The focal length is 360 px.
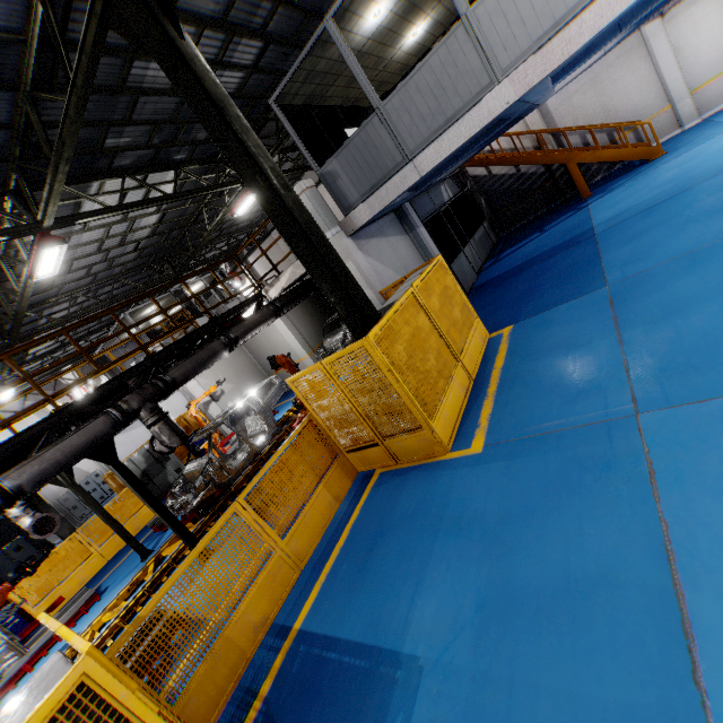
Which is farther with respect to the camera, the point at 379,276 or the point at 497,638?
the point at 379,276

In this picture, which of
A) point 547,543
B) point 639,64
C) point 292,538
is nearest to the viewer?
point 547,543

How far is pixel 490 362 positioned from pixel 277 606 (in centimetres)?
560

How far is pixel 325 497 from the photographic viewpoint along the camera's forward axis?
616 centimetres

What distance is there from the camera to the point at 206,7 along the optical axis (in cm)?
757

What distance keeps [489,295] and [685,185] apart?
5.16 meters

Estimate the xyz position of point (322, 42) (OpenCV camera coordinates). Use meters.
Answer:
(-0.80, -6.53, 7.40)

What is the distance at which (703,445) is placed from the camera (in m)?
3.33

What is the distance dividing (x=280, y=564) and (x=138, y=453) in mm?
12892

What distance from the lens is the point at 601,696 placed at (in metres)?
2.37

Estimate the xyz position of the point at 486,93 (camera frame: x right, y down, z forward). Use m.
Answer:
(2.24, -4.82, 6.50)

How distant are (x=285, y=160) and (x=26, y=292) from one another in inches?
483

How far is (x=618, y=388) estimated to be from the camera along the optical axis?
4.59 metres

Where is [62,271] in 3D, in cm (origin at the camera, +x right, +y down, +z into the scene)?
(-1113, -334, 1346)

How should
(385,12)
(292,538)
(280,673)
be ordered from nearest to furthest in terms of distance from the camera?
(280,673) < (292,538) < (385,12)

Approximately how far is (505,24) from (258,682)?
1005 centimetres

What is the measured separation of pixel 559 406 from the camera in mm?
4973

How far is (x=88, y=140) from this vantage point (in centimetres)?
871

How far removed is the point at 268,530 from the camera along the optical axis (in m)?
5.23

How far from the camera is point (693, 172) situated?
940 cm

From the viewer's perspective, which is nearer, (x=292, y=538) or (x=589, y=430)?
(x=589, y=430)

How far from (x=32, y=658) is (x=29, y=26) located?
12851mm
